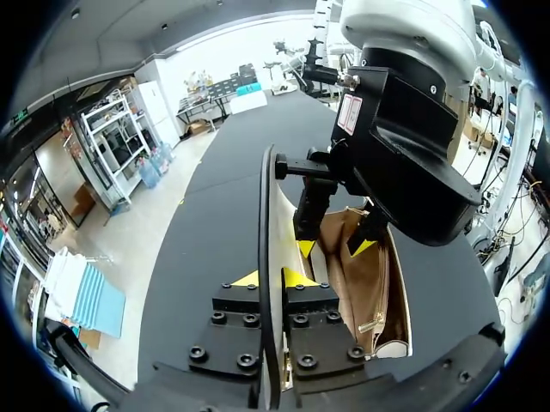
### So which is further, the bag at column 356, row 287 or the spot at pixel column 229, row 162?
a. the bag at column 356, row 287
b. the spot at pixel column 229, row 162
b.

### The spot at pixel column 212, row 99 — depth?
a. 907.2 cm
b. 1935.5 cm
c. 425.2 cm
c.

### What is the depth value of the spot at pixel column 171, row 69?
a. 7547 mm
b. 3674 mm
b.

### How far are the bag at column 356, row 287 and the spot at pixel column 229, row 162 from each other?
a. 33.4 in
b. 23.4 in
b.

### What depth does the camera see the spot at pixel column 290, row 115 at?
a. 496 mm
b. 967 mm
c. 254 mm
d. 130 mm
b.

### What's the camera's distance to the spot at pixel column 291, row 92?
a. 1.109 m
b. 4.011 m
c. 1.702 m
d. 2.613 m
c.

